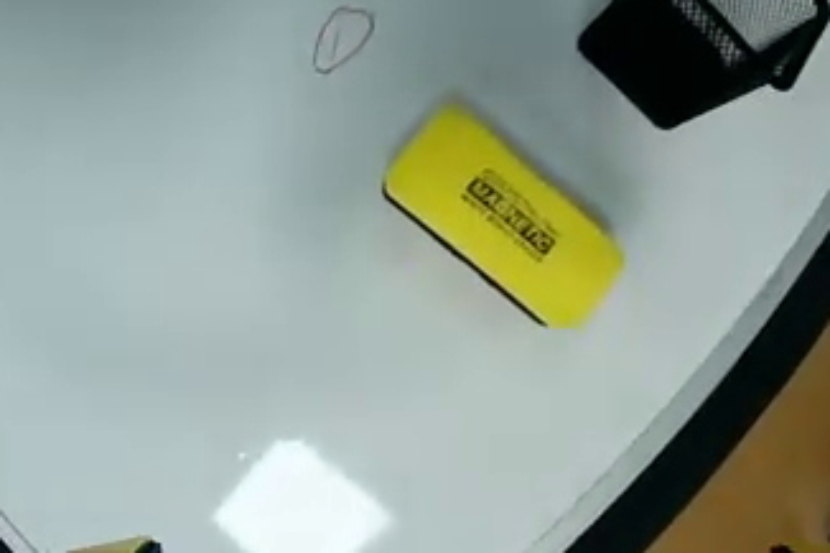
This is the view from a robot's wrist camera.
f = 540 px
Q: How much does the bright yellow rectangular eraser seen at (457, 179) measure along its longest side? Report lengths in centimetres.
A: 11.0 cm
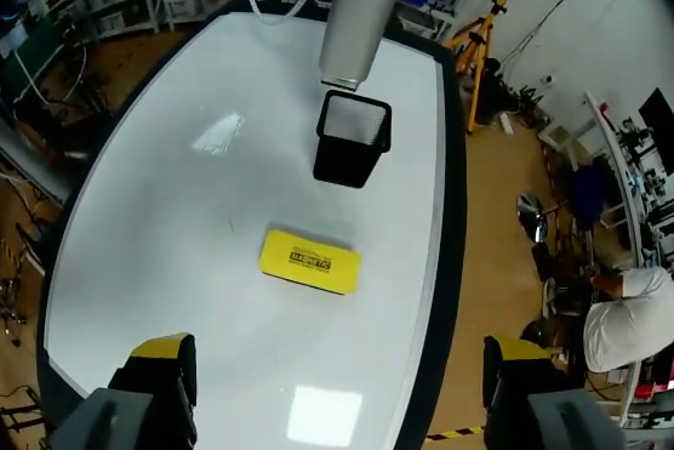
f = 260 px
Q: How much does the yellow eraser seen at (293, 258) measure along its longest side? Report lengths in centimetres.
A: 10.8 cm
